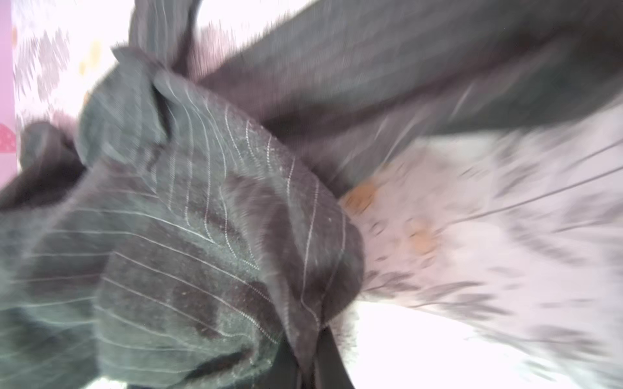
Find the depth of pixel (129, 67). I need it in centimeters.

14.0

Find the depth of pixel (337, 24). I need it in centimeters.

11.6

Find the depth of pixel (93, 32). I need it in centimeters.

27.1

Find the depth of pixel (398, 301). I need it in centimeters.

11.5

Find the depth of pixel (560, 332). I need it in centimeters.

8.7

